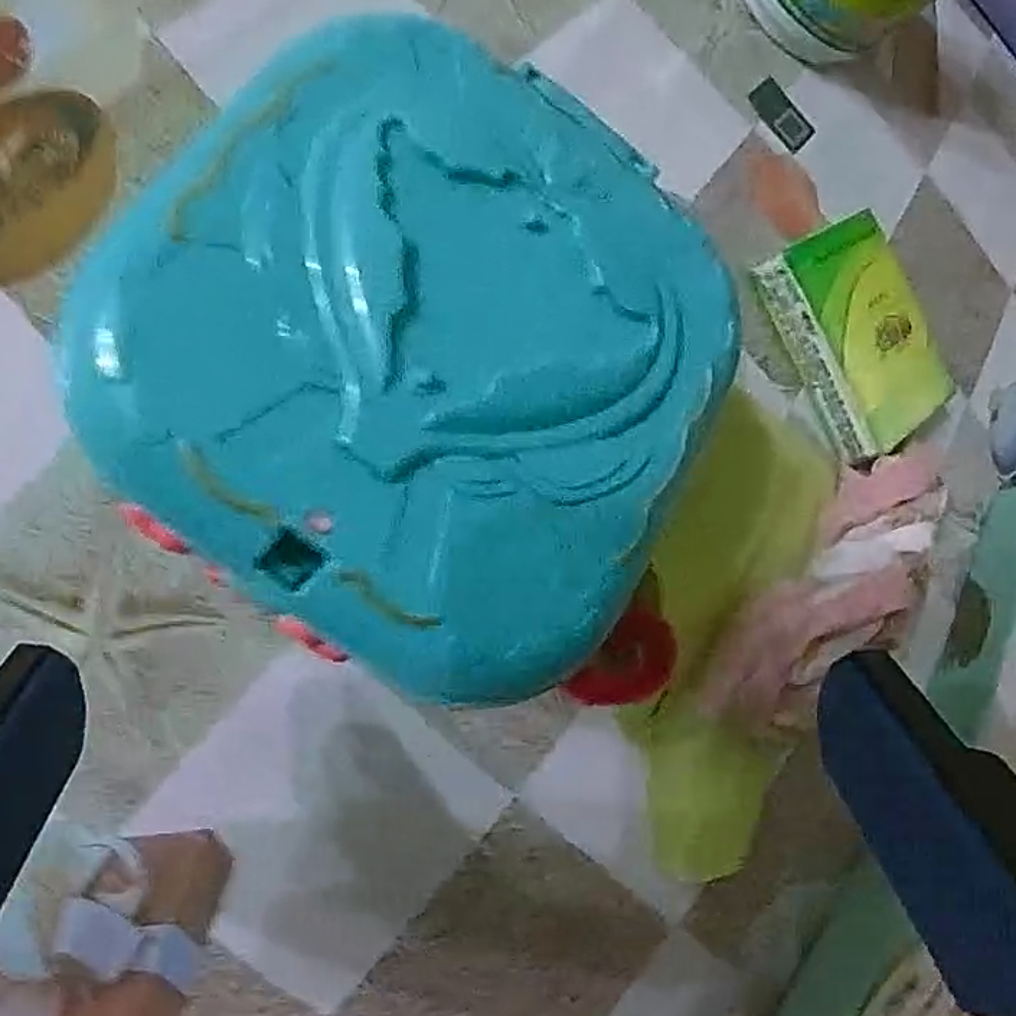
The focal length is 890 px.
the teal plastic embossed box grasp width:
8 cm
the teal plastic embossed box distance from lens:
10 cm
